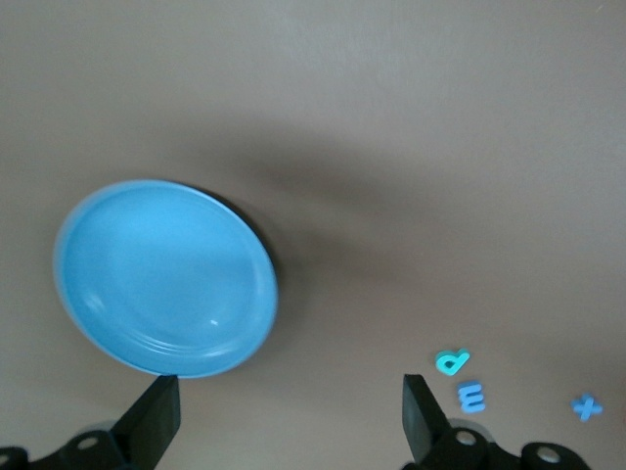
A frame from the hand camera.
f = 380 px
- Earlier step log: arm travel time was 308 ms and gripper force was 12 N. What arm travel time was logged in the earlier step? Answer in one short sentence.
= The logged arm travel time was 308 ms.
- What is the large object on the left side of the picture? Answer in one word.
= plate
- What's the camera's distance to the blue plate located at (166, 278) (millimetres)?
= 364
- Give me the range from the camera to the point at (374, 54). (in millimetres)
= 293
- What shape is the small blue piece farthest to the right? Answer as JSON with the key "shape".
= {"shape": "cross"}
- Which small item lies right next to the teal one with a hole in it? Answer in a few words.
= the blue letter-like piece
